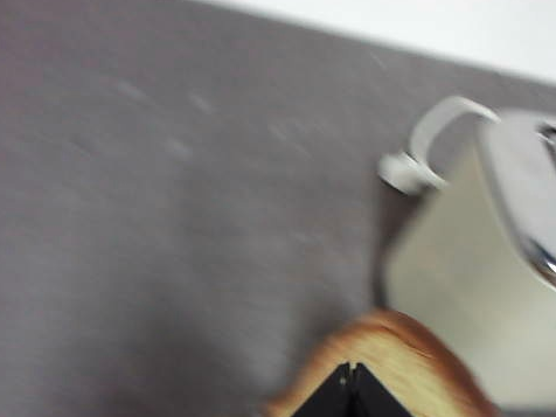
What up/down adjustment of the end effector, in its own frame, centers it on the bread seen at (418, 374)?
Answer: 69 mm down.
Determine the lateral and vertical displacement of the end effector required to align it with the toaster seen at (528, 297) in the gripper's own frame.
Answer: 97 mm right; 41 mm down.
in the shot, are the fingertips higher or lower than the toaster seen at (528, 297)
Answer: Lower.
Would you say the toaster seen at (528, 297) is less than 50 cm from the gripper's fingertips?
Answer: Yep
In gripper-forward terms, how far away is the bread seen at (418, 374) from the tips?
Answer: About 116 mm.
